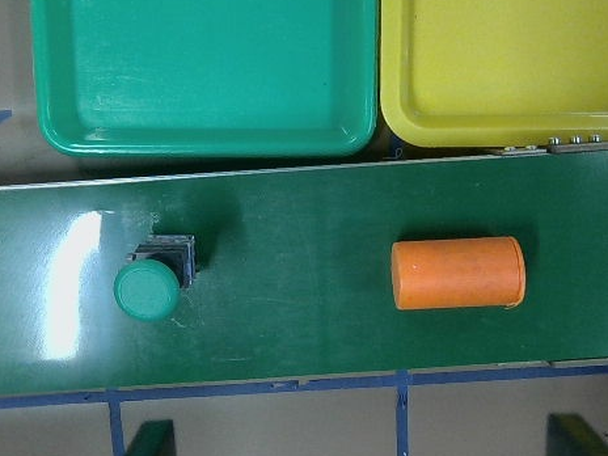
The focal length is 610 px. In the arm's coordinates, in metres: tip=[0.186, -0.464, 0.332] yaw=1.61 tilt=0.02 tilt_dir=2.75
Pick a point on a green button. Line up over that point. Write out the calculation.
Green button: at (147, 290)
Where the gripper would land: (327, 257)
Offset right in the image ~ -0.107 m
Offset up in the image ~ -0.005 m
Image right, in the arm's axes = (cos(yaw), sin(yaw)) = (cos(1.61), sin(1.61)) = (-0.039, 0.999)
Image up, in the arm's axes = (-sin(yaw), cos(yaw)) = (-0.999, -0.039)
Move = offset right * image right + offset up * image up = -0.107 * (-0.039, 0.999) + (-0.005) * (-0.999, -0.039) = (0.009, -0.107) m
Target = tip + move = (0.186, -0.464) + (0.009, -0.107) = (0.195, -0.571) m
Length of the move = sqrt(0.009**2 + (-0.107)**2) = 0.107 m
Lined up before moving (within 0.02 m)? 0.107 >= 0.02, so no
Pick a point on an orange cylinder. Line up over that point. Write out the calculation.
Orange cylinder: at (442, 273)
Where the gripper would land: (327, 257)
Offset right in the image ~ 0.074 m
Offset up in the image ~ -0.008 m
Image right, in the arm's axes = (cos(yaw), sin(yaw)) = (cos(1.61), sin(1.61)) = (-0.039, 0.999)
Image up, in the arm's axes = (-sin(yaw), cos(yaw)) = (-0.999, -0.039)
Move = offset right * image right + offset up * image up = 0.074 * (-0.039, 0.999) + (-0.008) * (-0.999, -0.039) = (0.005, 0.074) m
Target = tip + move = (0.186, -0.464) + (0.005, 0.074) = (0.191, -0.390) m
Length of the move = sqrt(0.005**2 + 0.074**2) = 0.074 m
Lined up before moving (within 0.02 m)? 0.074 >= 0.02, so no
